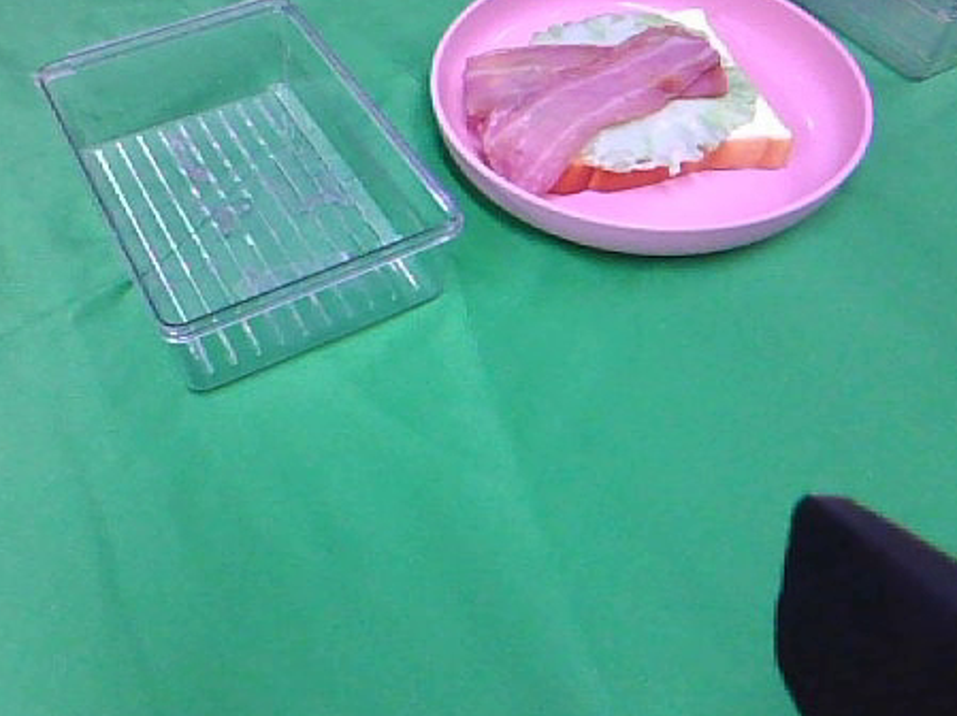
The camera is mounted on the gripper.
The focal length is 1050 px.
gripper tip distance to the sandwich near column 608, row 103 (mm): 421
